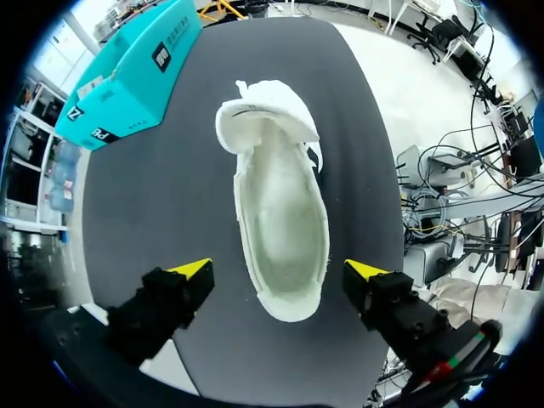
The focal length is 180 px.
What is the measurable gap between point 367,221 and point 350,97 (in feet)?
0.720

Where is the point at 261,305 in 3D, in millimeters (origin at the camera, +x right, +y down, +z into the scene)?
(-21, 150, 222)

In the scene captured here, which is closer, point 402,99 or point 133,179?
point 133,179

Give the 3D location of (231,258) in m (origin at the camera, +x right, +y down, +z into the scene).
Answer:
(-0.062, 0.081, 0.233)

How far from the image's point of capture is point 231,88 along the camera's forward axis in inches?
10.69

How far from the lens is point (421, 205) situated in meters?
0.789

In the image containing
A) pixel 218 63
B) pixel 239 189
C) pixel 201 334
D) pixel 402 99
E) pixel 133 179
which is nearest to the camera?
pixel 239 189

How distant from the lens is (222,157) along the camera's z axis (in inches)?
9.95

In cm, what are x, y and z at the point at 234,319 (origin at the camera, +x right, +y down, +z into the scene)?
(-6.3, 17.9, 21.9)

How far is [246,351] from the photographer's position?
210 mm

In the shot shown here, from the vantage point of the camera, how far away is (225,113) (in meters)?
0.088

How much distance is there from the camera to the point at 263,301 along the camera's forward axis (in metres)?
0.133

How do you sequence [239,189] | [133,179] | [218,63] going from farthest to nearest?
[218,63] → [133,179] → [239,189]

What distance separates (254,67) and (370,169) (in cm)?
28.5

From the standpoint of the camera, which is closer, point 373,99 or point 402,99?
point 373,99

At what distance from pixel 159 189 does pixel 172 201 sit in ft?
0.117

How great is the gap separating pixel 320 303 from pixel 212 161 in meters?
0.262

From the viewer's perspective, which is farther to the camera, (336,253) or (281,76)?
(281,76)

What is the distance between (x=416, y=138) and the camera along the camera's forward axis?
3.487 feet

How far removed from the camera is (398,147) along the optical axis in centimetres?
105.6

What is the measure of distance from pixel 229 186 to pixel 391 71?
200.5 cm

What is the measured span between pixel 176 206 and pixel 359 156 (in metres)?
0.291

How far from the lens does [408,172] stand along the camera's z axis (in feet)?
2.503
